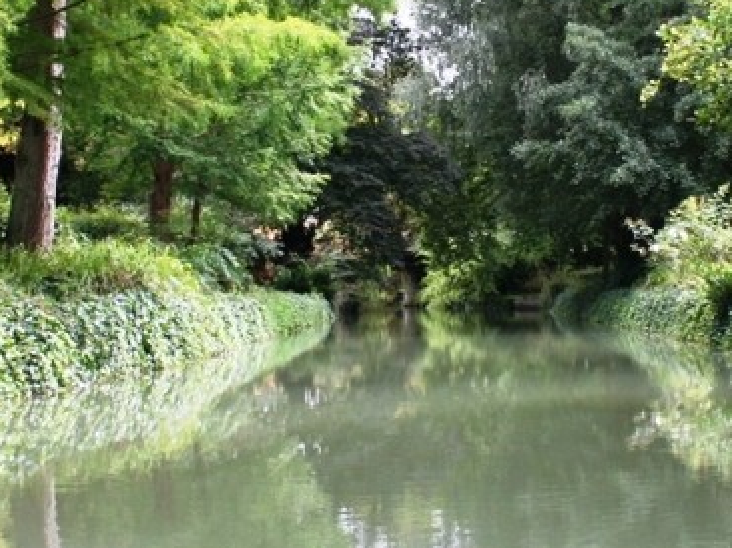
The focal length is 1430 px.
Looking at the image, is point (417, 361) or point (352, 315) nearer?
point (417, 361)

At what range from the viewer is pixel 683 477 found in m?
7.84

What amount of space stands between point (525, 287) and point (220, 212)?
18.2 meters

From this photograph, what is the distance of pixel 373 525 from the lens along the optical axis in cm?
682

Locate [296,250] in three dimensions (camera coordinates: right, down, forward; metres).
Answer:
(-2.04, -0.74, 42.77)

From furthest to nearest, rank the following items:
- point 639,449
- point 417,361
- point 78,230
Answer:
point 78,230 > point 417,361 > point 639,449

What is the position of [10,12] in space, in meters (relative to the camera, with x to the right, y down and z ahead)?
(-2.74, -2.03, 11.16)

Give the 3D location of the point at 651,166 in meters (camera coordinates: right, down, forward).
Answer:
(5.16, -1.94, 25.55)

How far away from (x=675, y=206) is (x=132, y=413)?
52.5 feet

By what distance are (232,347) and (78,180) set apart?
27.7 feet

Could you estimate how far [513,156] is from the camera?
28.0 metres

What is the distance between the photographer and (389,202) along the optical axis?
35517 mm

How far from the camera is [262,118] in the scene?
22.0 metres

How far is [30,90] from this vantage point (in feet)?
41.7

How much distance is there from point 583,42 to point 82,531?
19.8 meters

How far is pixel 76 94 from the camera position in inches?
522

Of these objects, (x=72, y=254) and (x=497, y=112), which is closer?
(x=72, y=254)

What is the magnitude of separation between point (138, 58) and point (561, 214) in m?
16.9

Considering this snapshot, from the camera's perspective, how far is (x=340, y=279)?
146 feet

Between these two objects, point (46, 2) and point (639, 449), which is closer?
point (639, 449)

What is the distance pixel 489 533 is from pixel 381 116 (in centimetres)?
2900

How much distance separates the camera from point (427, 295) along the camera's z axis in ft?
171

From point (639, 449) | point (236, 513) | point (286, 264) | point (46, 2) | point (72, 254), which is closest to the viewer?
point (236, 513)
